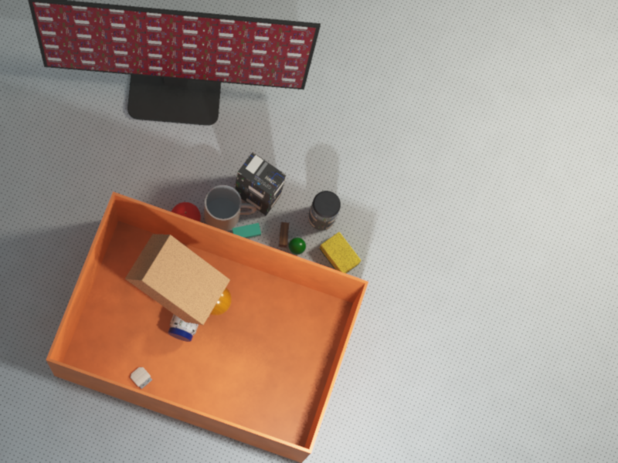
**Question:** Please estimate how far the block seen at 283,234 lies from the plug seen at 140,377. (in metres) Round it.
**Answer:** 0.5

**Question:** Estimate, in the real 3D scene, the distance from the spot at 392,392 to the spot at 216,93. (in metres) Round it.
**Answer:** 0.8

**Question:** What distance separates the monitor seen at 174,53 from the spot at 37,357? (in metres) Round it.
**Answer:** 0.8

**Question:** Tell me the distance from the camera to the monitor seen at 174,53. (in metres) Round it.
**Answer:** 3.1

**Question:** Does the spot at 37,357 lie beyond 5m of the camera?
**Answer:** no

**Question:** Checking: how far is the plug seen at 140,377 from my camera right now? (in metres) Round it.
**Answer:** 3.2

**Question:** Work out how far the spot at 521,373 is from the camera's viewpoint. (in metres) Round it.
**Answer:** 3.3

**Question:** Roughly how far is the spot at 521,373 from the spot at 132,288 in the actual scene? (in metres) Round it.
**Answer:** 0.9

